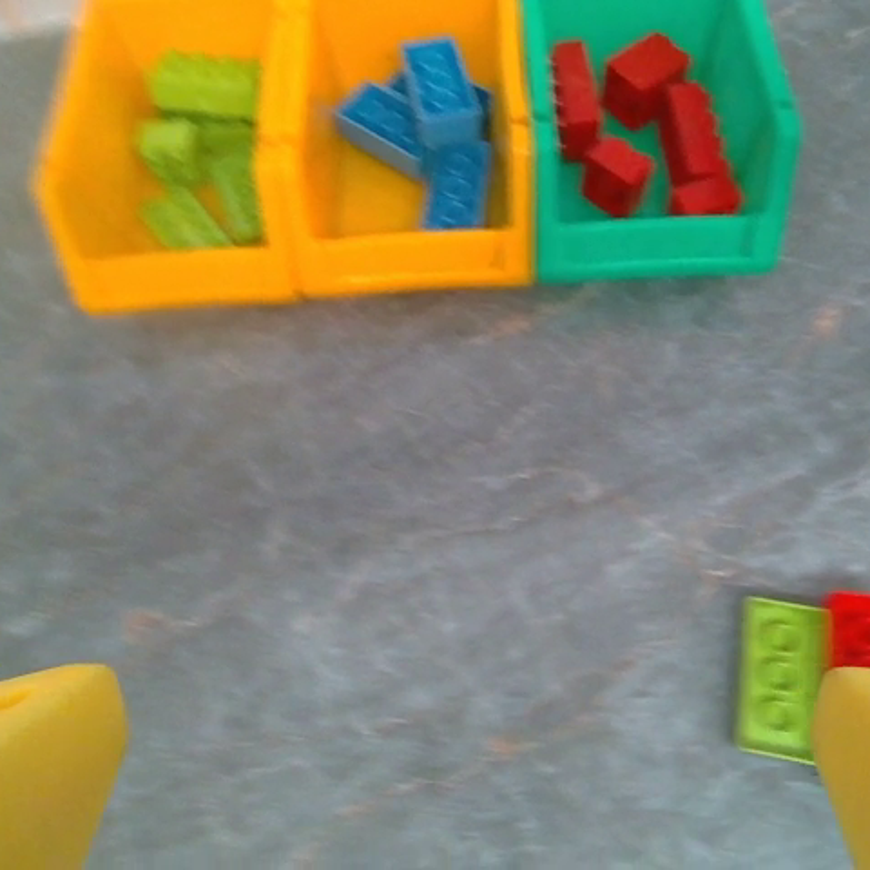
Ignoring sideways offset, the lime brick at pixel (778, 676) is ahead of the fingertips along the approach axis by 16.2 cm.
Relative to the jaws, the side-to-side position of the lime brick at pixel (778, 676) is 13.5 cm right.
